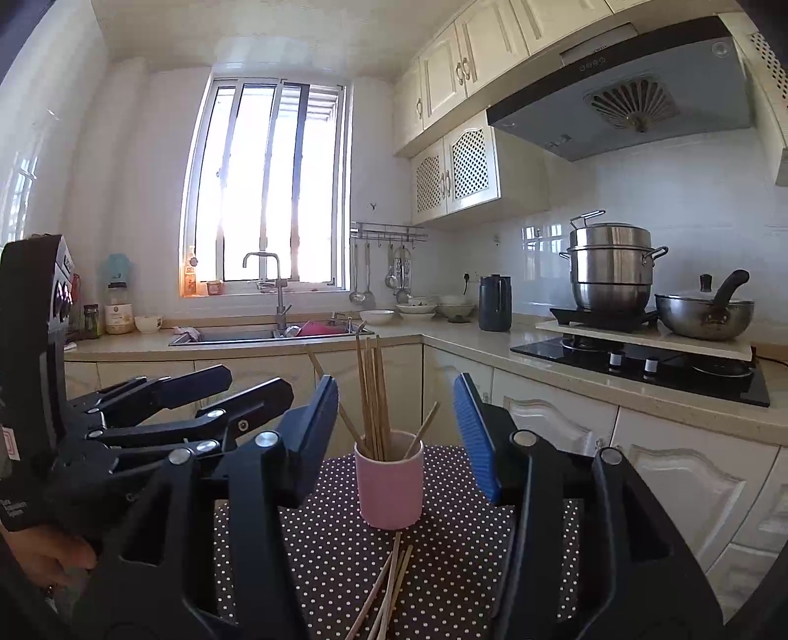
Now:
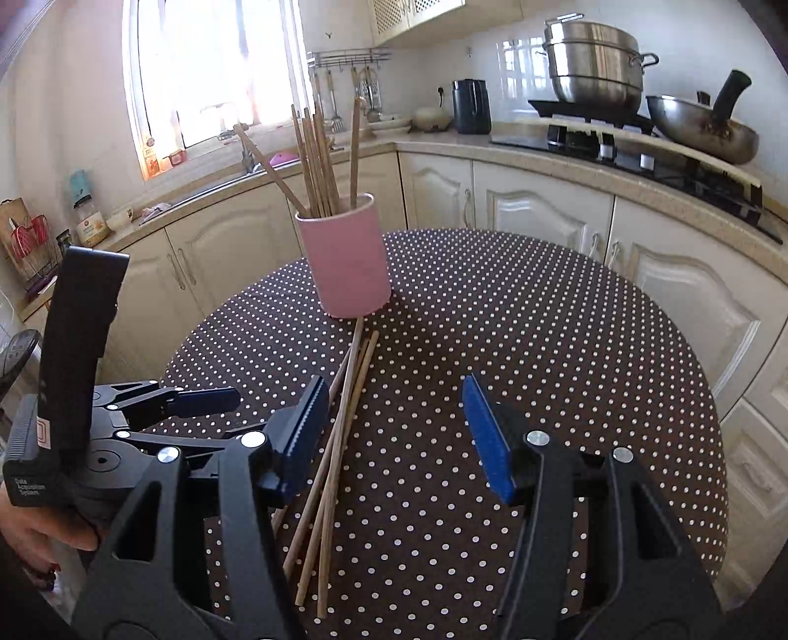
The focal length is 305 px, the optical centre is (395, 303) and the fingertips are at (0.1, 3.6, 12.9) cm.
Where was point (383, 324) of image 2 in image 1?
[416, 539]
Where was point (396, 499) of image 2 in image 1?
out of view
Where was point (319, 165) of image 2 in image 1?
[377, 401]
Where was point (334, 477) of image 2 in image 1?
[382, 635]
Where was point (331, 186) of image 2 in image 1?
[384, 420]
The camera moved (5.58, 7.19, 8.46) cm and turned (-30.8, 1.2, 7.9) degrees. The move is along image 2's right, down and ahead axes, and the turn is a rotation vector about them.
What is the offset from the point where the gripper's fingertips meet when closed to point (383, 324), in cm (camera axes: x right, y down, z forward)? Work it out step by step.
Match in image 1: (416, 539)
Lens distortion: too large to triangulate
Depth by eye ≈ 29.9 cm
Right of the camera = (x - centre x) * depth / focal length = (383 - 395) * 29.9 / 305 = -1.2 cm
Down from the camera = (y - centre y) * depth / focal length = (324 - 303) * 29.9 / 305 = 2.1 cm
Offset = (right, down, depth) - fingertips = (-1.2, 2.1, 29.9) - (0.1, 3.6, 12.9) = (-1.3, -1.5, 17.0) cm
Would the fingertips close on that exact spot? no
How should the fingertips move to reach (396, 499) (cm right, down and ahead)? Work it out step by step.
Match in image 1: out of view, so can't triangulate
Depth by eye ≈ 15.8 cm
Right of the camera ≈ 0.1 cm
Down from the camera ≈ 12.1 cm
Offset = (right, down, depth) - fingertips = (0.1, 12.1, 15.8) - (0.1, 3.6, 12.9) = (0.0, 8.5, 2.9) cm
Would the fingertips close on that exact spot? no
